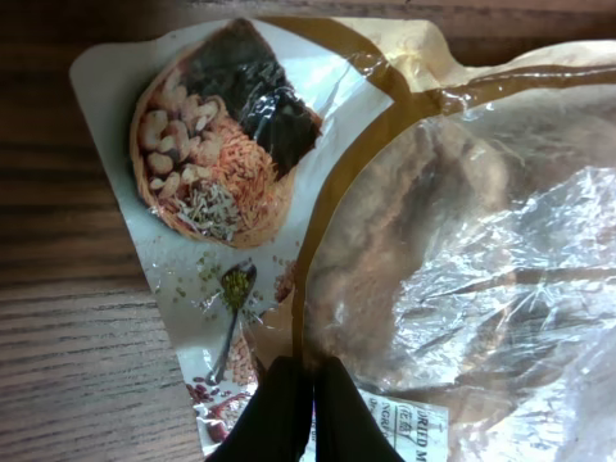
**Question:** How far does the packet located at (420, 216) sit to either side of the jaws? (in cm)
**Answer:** 3.2 centimeters right or so.

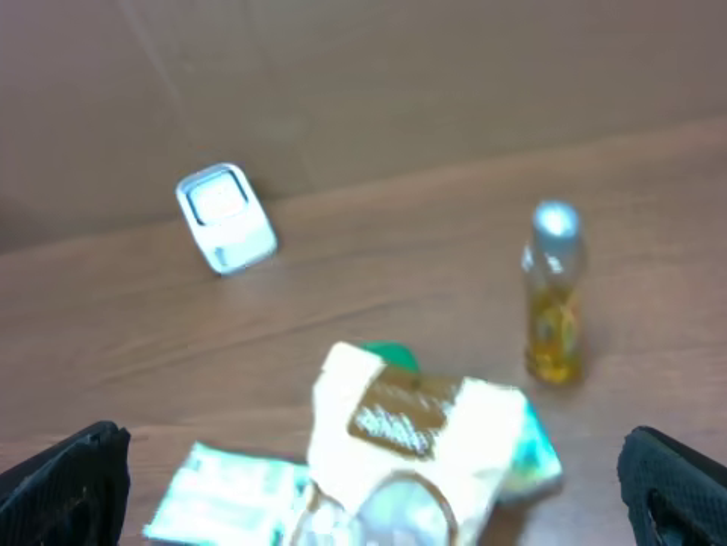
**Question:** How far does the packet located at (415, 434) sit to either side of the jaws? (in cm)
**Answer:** 1.8 centimeters right or so.

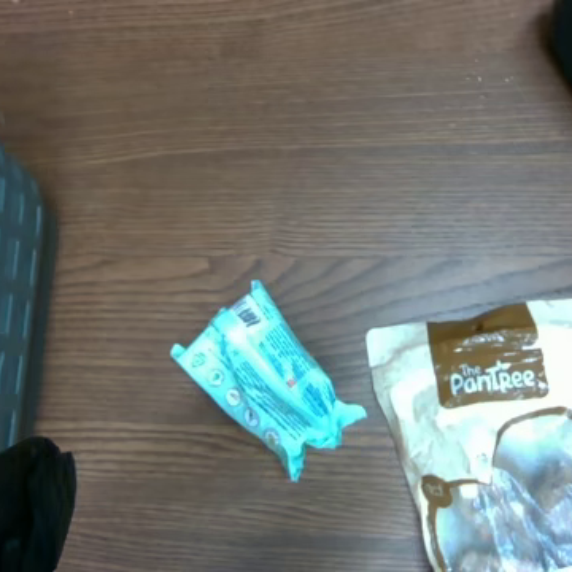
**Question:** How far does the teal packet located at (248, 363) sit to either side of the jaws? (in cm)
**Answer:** 4.1 centimeters left or so.

